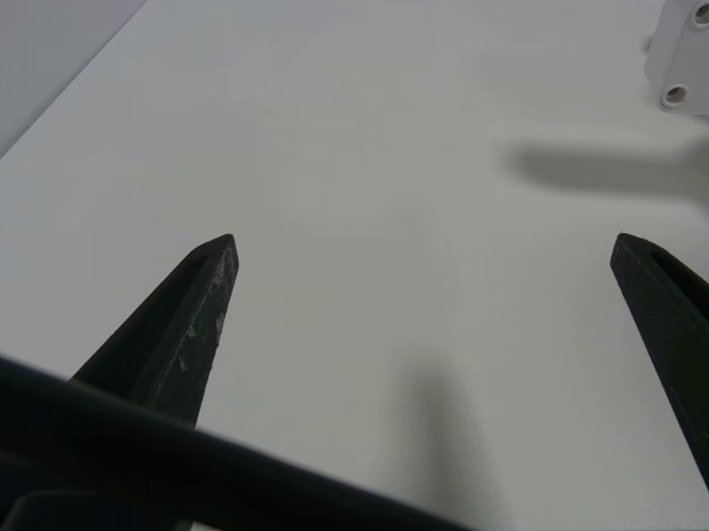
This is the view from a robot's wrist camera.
depth to pixel <329, 374>:
21 cm.
sensor-to-pixel <162, 338> distance:
9 cm.
measured depth of pixel <640, 350>:
20 cm.
